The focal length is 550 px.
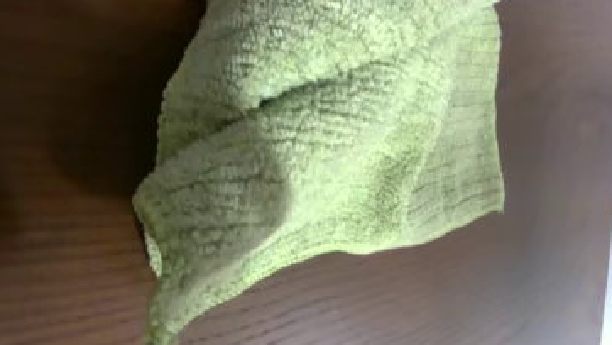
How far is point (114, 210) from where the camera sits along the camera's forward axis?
136mm

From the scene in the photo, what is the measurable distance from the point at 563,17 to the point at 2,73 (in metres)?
0.490

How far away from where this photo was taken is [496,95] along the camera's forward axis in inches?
14.54

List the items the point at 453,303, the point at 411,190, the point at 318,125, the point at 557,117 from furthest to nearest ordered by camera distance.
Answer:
the point at 557,117, the point at 453,303, the point at 411,190, the point at 318,125

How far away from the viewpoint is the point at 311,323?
215 mm

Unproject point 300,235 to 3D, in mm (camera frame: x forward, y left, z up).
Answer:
(182, 3, -21)

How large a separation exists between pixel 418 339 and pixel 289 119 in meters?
0.211

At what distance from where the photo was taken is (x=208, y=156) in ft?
0.369

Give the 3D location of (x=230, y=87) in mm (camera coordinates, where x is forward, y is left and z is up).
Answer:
(121, 17, 19)

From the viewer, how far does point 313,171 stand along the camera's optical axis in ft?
0.448

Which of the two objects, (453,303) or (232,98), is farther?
(453,303)

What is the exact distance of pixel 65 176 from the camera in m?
0.124

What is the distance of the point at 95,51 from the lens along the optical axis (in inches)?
5.08

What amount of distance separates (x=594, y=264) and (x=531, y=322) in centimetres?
29.4

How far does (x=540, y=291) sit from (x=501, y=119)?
0.219 metres

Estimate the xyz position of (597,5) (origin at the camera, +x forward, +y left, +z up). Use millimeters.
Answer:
(613, -301, 173)

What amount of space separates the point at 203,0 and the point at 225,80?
0.047 metres

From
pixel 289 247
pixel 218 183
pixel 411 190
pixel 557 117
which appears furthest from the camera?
pixel 557 117

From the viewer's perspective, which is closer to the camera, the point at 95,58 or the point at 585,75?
the point at 95,58

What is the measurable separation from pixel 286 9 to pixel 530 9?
335mm

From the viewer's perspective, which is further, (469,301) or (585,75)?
(585,75)

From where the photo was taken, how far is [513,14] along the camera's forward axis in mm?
383

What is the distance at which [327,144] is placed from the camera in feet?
0.459
